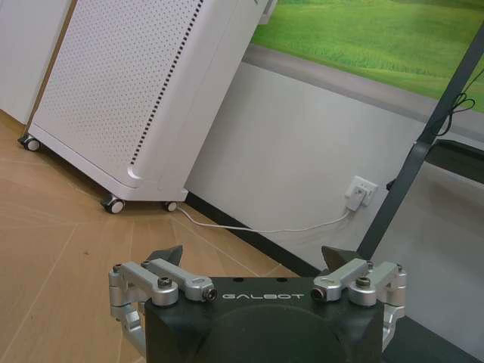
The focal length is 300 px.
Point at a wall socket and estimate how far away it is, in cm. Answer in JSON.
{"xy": [370, 187], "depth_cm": 105.2}
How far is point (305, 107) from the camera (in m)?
1.171
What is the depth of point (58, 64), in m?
1.049
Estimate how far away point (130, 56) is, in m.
0.906
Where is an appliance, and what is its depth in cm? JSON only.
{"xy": [144, 69], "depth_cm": 88.1}
